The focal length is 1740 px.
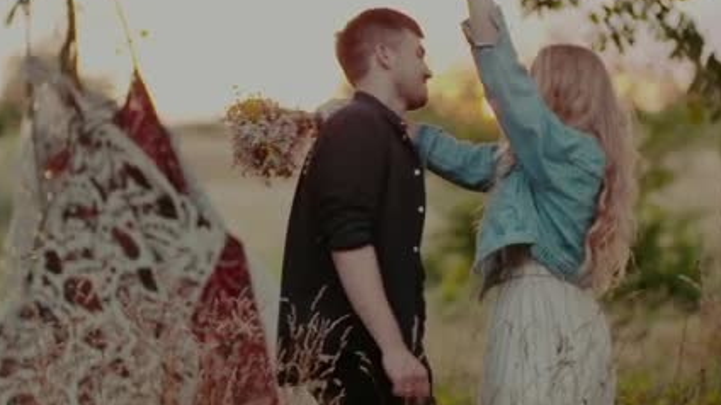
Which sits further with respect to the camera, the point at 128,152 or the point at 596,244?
the point at 128,152

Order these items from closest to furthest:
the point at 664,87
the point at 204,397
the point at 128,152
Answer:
the point at 204,397, the point at 128,152, the point at 664,87

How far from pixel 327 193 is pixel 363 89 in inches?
14.6

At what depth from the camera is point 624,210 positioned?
4.95 metres

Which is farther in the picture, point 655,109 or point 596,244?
point 655,109

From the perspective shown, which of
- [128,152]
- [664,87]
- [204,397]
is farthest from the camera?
[664,87]

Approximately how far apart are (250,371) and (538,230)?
978mm

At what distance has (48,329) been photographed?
521 centimetres

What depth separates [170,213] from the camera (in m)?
6.44

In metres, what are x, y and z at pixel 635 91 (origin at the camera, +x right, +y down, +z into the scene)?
(2.24, -0.91, 14.31)

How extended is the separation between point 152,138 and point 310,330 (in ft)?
6.71

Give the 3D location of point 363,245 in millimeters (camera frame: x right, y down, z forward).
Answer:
(7, 118, 4765)

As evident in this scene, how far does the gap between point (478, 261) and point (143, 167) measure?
70.8 inches

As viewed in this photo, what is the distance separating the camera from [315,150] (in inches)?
195

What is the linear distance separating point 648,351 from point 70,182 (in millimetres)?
5987

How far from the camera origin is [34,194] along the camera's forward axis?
6384 millimetres

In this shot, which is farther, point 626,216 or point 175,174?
point 175,174

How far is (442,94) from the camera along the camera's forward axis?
17279mm

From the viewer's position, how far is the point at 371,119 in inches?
193

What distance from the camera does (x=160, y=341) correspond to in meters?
5.20

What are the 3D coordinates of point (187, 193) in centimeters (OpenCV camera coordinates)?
(-64, -3, 644)

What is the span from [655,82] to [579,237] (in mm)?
8705

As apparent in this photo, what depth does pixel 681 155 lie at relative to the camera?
16.0 m
